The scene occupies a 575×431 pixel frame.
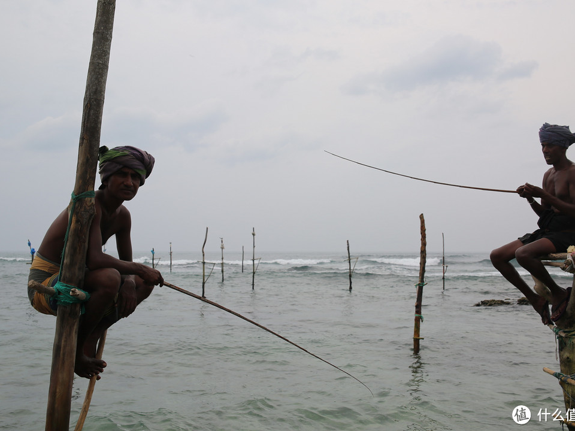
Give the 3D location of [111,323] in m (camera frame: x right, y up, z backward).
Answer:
(-1.18, -0.72, -2.89)

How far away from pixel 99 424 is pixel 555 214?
517 cm

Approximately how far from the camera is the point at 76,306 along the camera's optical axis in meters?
2.47

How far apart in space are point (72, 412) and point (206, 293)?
16.5 m

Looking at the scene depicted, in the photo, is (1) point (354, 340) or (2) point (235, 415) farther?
(1) point (354, 340)

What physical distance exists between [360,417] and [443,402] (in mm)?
1371

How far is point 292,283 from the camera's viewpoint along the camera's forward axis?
2743cm

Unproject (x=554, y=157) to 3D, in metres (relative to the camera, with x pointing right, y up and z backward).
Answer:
(2.22, 0.48, -3.57)

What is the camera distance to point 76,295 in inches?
94.9

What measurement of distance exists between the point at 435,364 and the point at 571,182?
5435mm

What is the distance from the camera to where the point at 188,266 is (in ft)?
158

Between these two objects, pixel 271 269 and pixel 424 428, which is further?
pixel 271 269

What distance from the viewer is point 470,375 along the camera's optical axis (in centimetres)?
731

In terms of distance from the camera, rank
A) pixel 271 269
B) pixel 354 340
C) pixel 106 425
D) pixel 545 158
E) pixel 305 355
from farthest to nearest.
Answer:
pixel 271 269 → pixel 354 340 → pixel 305 355 → pixel 106 425 → pixel 545 158

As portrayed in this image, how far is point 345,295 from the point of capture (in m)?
20.8

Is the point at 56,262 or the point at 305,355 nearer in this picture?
the point at 56,262

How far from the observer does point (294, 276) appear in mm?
33402

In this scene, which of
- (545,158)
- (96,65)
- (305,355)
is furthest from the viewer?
(305,355)

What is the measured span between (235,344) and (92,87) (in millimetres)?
7617

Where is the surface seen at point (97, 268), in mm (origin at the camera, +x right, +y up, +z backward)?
(-1136, -319, -2600)

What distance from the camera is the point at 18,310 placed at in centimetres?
1355

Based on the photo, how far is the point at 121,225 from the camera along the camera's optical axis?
3.12m

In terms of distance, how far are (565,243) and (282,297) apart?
16194mm
